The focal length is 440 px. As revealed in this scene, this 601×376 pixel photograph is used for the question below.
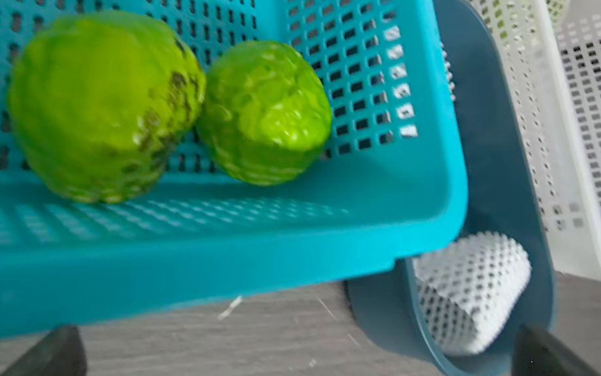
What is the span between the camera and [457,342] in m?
0.284

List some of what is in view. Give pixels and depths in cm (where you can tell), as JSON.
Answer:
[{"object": "foam nets", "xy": [469, 294]}, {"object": "custard apples", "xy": [104, 104], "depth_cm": 14.9}, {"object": "teal basket", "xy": [57, 270], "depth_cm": 10.5}]

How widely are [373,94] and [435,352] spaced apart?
0.129 metres

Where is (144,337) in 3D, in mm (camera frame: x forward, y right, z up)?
(218, -73, -63)

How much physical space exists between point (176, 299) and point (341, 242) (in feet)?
0.207

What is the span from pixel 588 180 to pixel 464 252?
9.8 cm

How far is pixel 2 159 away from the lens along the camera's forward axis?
0.188 metres

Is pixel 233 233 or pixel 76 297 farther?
pixel 233 233

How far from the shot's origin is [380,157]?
23.9cm

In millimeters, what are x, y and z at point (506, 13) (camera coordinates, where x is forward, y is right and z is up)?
(377, 184, 147)

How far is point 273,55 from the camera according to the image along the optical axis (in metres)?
0.213

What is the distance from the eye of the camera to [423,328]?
0.796ft

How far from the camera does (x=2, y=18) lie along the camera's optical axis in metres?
0.189

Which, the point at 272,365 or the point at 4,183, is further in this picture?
the point at 272,365

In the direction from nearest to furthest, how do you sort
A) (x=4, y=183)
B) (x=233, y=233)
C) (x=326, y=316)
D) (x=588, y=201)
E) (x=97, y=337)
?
(x=233, y=233) < (x=4, y=183) < (x=97, y=337) < (x=326, y=316) < (x=588, y=201)

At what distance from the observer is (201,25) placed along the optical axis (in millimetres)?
254

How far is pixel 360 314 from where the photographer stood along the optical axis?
0.287 metres

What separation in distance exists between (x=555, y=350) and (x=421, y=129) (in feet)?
0.475
